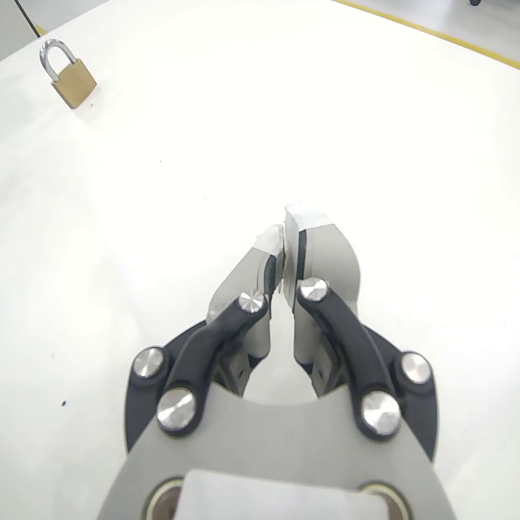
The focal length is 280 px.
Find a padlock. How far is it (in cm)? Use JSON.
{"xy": [68, 79], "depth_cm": 28.8}
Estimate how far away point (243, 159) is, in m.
0.250
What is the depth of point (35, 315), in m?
0.190
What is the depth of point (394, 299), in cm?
18.5
